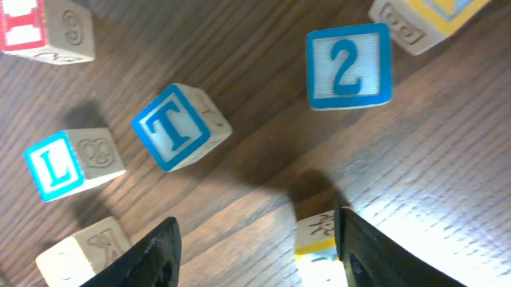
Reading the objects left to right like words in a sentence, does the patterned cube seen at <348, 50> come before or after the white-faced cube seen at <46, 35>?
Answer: After.
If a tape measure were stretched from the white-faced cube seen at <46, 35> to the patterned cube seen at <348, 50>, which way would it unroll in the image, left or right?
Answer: Right.
